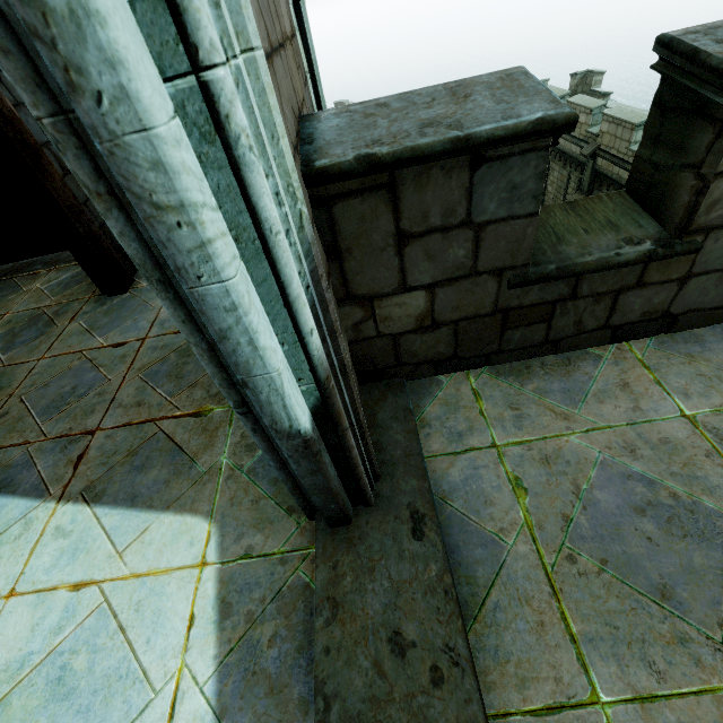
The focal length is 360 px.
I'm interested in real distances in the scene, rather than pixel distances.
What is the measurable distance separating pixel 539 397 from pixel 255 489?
203cm

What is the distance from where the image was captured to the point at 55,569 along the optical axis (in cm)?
224

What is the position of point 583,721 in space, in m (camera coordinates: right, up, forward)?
(0.88, -1.42, 1.43)

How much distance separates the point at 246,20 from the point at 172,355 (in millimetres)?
3331

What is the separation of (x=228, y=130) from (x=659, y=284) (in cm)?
277

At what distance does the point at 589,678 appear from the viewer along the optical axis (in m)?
1.51

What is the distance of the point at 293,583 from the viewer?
6.42ft

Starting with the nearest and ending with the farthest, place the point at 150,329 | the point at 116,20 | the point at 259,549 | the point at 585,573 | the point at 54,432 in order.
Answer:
the point at 116,20 < the point at 585,573 < the point at 259,549 < the point at 54,432 < the point at 150,329

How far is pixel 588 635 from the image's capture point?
160cm

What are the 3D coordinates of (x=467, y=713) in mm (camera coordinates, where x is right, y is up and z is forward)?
(427, -1421, 1460)

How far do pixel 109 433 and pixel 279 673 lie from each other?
7.58 ft

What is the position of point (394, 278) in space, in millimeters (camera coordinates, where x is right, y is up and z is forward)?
(201, 500, 2178)

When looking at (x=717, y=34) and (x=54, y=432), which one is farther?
(x=54, y=432)

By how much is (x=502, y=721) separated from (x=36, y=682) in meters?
2.25

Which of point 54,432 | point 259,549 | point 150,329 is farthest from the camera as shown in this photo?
point 150,329

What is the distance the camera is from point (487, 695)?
5.00ft

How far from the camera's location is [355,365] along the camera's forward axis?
105 inches

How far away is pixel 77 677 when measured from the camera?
1.82m

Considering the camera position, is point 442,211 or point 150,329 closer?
point 442,211

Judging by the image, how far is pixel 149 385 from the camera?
3326 millimetres

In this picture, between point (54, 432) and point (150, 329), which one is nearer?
point (54, 432)

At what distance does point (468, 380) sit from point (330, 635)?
5.96ft

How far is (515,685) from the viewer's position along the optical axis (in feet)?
5.03
